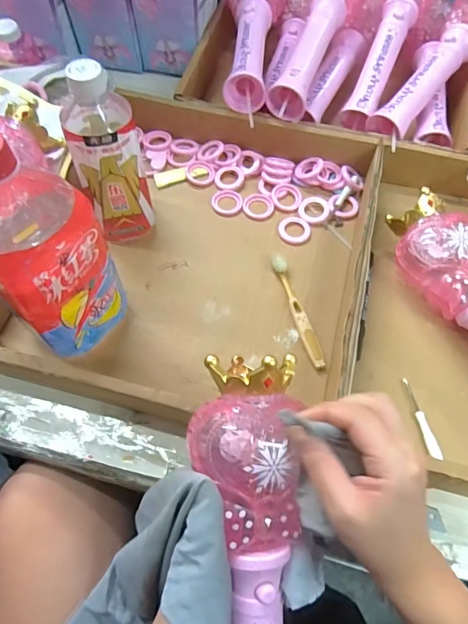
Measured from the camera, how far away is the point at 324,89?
0.573 metres

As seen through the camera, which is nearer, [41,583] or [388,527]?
[388,527]

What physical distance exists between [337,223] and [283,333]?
0.545 ft

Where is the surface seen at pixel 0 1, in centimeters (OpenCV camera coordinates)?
(-30.5, -40.5, 57.5)

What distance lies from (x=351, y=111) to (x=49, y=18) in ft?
1.380

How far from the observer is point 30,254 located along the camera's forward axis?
301 mm

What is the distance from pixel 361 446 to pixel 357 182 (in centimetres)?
37.9

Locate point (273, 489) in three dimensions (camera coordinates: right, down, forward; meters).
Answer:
(0.026, 0.116, 0.282)

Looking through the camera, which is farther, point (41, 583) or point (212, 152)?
point (212, 152)

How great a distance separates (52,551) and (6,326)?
21.9 cm

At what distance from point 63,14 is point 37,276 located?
1.559ft

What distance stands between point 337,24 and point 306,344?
1.444ft

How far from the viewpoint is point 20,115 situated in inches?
17.88

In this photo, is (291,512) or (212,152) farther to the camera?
(212,152)

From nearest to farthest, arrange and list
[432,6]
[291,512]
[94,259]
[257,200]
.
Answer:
[291,512]
[94,259]
[257,200]
[432,6]

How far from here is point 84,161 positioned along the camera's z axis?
40.5 cm

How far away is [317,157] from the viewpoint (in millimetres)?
542

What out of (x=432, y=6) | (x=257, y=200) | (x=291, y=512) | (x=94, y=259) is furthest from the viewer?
(x=432, y=6)

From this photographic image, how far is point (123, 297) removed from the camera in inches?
16.87

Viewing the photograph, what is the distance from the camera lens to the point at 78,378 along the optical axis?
0.375 metres

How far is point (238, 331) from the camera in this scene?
450mm

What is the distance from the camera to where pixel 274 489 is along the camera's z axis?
0.927ft

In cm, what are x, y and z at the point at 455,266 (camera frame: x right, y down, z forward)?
(21.7, -4.5, 42.0)
